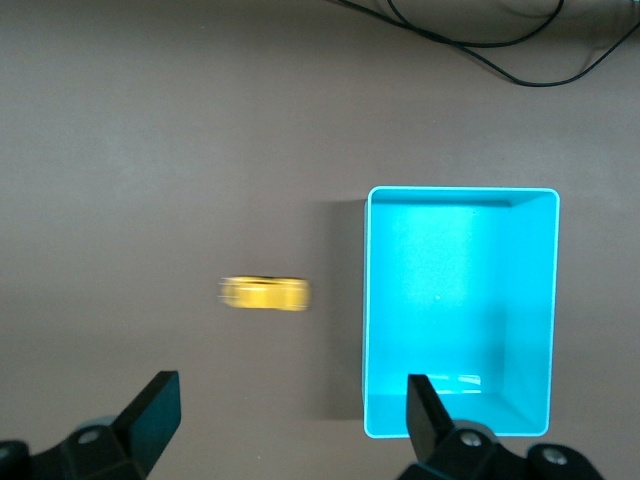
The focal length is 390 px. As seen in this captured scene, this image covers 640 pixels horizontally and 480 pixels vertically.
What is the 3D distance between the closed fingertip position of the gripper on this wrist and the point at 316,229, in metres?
0.420

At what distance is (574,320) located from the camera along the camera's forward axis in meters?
0.591

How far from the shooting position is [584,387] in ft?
1.956

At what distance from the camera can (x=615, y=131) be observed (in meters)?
0.581

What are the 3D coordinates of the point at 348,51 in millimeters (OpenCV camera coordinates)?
(38, -280, 566)

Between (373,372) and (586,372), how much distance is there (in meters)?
0.333

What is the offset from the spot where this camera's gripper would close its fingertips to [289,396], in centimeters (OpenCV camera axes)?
(-3.9, 17.6, 42.2)

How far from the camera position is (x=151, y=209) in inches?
22.41

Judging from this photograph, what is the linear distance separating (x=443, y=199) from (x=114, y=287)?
50.4cm

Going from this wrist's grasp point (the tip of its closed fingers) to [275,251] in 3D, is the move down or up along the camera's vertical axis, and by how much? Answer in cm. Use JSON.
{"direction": "up", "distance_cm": 4.5}

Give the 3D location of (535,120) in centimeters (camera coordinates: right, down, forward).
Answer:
(32.0, -18.2, 57.7)

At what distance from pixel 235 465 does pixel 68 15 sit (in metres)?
0.711

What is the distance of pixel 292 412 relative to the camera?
1.927 feet

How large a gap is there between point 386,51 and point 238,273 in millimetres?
395

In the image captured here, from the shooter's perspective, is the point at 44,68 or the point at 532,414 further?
the point at 44,68

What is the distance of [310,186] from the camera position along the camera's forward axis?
0.573 meters

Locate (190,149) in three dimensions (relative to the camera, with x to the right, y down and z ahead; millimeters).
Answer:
(-194, -135, 567)

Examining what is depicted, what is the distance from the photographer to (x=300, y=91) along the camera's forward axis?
1.861 ft

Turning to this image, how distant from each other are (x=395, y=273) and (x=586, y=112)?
378mm

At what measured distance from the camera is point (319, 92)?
0.568 meters

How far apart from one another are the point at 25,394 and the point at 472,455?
703mm

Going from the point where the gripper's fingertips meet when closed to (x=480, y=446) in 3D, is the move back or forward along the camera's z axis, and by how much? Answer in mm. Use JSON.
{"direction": "back", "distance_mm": 63}

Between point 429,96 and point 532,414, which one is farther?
point 429,96

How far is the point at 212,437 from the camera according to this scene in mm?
586
